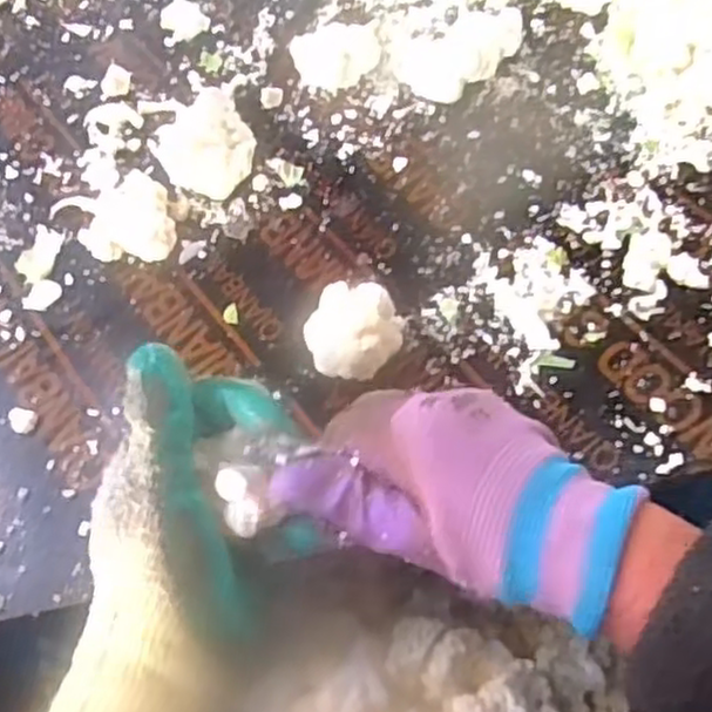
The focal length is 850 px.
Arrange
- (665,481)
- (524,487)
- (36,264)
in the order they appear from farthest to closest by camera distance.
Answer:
1. (36,264)
2. (665,481)
3. (524,487)

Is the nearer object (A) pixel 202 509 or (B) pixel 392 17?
(A) pixel 202 509

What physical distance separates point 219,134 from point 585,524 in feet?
1.272

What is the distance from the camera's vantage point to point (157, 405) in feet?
1.184

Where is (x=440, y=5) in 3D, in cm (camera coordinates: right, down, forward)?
(7.1, -29.6, 70.6)

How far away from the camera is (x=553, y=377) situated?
519 mm

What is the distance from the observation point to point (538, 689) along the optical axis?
1.910 ft

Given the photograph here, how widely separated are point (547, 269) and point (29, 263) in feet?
1.190

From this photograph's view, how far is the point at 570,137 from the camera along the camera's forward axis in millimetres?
620

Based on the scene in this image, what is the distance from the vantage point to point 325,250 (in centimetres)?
58.9

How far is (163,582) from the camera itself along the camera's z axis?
33.3 centimetres

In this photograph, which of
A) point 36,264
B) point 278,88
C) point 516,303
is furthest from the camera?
point 278,88

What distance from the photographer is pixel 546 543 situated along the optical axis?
329 mm

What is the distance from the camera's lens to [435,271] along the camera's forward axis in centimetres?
56.8

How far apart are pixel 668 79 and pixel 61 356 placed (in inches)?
18.90

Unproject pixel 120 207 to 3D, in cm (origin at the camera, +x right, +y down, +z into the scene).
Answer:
(-16.6, -10.5, 59.4)

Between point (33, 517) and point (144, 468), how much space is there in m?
0.209

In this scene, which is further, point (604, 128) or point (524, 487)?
point (604, 128)

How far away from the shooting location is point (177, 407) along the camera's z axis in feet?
1.206

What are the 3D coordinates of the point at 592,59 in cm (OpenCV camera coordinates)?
(18.5, -23.2, 65.6)

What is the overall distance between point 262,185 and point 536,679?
0.397 m

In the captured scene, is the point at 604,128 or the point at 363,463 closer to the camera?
the point at 363,463

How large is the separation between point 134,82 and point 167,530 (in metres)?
0.470
